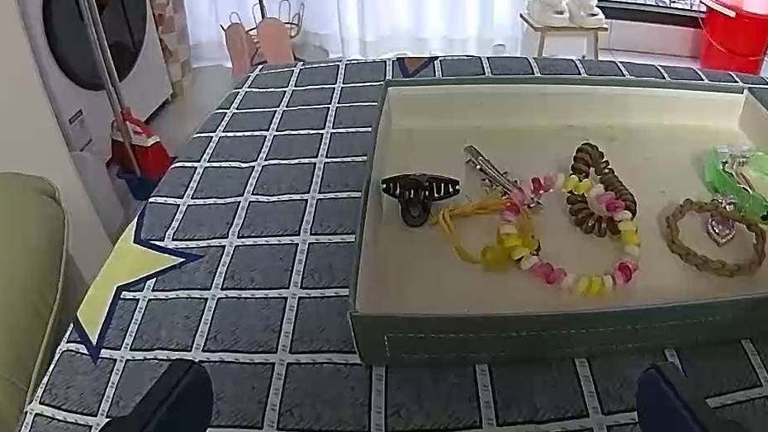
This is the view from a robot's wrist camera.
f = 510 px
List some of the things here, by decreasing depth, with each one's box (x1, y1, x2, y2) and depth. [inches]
black hair clip: [381, 173, 460, 227]; 10.8 in
brown braided bracelet: [566, 141, 638, 238]; 10.6 in
colorful beaded bracelet: [497, 172, 640, 297]; 9.6 in
yellow hair tie: [435, 195, 539, 269]; 9.5 in

